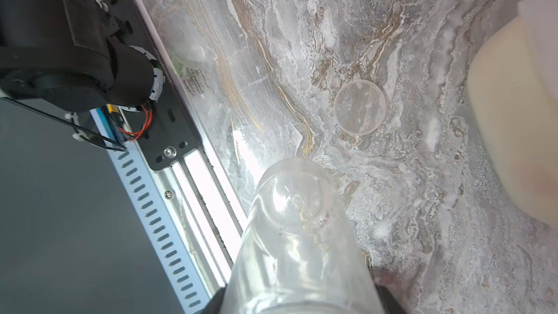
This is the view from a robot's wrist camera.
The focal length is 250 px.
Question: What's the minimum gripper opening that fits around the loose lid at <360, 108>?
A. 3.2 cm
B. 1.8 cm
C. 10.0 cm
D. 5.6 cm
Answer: D

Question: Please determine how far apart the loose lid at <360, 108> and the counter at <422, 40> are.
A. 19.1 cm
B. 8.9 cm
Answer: B

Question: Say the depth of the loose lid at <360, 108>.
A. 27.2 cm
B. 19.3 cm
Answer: A

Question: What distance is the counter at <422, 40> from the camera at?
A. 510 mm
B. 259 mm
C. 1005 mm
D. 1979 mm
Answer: B

